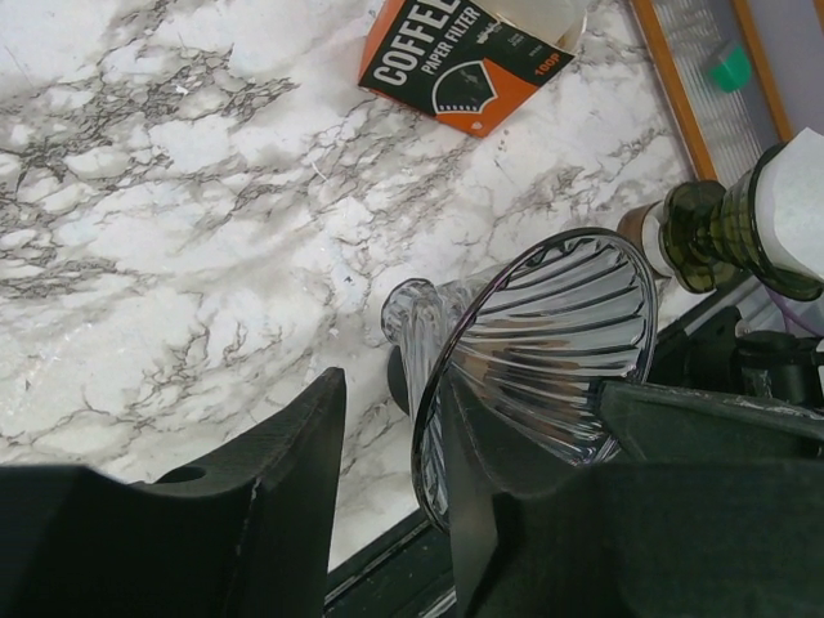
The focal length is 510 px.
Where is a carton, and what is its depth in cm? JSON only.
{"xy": [458, 61], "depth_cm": 39.7}
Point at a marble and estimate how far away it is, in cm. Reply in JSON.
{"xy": [215, 206], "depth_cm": 39.5}
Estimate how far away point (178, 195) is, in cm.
38.5
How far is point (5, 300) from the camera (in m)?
0.339
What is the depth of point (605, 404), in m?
0.193
